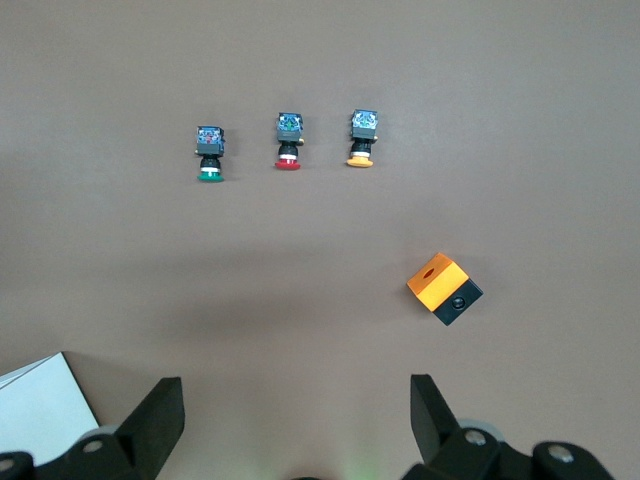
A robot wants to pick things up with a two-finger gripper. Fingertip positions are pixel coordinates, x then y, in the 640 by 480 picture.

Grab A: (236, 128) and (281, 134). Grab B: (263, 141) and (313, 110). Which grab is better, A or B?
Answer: B

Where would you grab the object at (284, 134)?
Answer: [[272, 141], [309, 144]]

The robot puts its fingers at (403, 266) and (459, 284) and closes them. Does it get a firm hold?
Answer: No

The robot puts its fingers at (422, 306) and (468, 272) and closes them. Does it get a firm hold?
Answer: Yes

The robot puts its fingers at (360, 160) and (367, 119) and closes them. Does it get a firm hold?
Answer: No

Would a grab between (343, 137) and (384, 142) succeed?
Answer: Yes

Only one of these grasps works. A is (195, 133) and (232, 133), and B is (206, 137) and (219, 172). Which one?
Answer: A

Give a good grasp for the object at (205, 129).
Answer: [[194, 153], [230, 156]]

